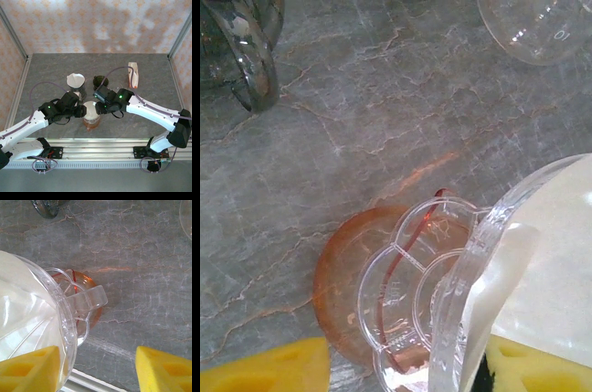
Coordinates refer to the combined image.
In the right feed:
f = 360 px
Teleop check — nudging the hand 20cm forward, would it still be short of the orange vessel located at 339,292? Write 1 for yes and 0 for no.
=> 0
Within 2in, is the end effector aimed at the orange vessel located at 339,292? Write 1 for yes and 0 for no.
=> 0
